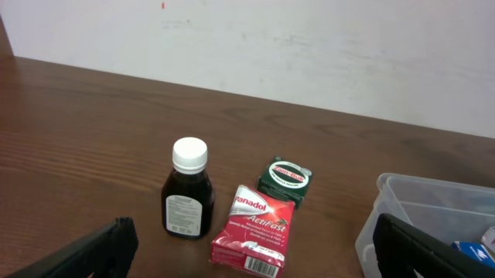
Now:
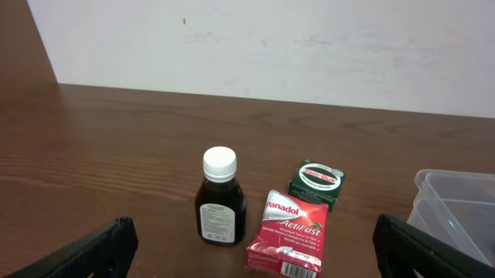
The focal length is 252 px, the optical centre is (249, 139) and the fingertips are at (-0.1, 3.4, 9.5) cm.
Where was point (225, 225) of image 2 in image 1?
[191, 218]
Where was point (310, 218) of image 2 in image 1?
[277, 215]
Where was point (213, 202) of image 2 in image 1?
[181, 194]
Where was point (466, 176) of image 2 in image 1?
[422, 181]
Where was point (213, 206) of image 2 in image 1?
[180, 198]
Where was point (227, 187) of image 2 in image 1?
[196, 179]
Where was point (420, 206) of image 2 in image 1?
[379, 207]
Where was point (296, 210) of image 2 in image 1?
[264, 206]
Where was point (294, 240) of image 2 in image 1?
[260, 235]
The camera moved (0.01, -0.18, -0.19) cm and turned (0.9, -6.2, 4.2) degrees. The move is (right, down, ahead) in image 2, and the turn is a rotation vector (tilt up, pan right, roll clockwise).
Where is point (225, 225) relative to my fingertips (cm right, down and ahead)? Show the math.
Match in image 1: (191, 218)
Lens distortion: small
Corrected for the turn = (191, 218) rotated by (-0.9, 6.2, -4.2) degrees = (225, 224)
Disparity in y = 224 - 225 = -1 px, too small to triangulate
Depth by eye ≈ 25.4 cm
Right of the camera = (x - centre x) × depth / focal length = (225 - 249) × 25.4 / 252 = -2.4 cm
Down from the camera = (y - centre y) × depth / focal length = (225 - 139) × 25.4 / 252 = 8.7 cm
From the fingertips = (right, down, depth) - fingertips = (-2.4, 8.7, 25.4) - (-0.1, 3.4, 9.5) = (-2.3, 5.3, 15.9) cm
Between the fingers? no
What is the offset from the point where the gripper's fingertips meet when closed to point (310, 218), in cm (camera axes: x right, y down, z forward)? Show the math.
Match in image 1: (277, 215)
Lens distortion: small
Corrected for the turn = (277, 215) rotated by (-0.9, 6.2, -4.2) degrees = (311, 218)
Disparity in x = 311 - 310 = 1 px, too small to triangulate
Depth by eye ≈ 26.6 cm
Right of the camera = (x - centre x) × depth / focal length = (310 - 249) × 26.6 / 252 = 6.4 cm
Down from the camera = (y - centre y) × depth / focal length = (218 - 139) × 26.6 / 252 = 8.3 cm
From the fingertips = (right, down, depth) - fingertips = (6.4, 8.3, 26.6) - (-0.1, 3.4, 9.5) = (6.5, 4.9, 17.1) cm
Between the fingers? no
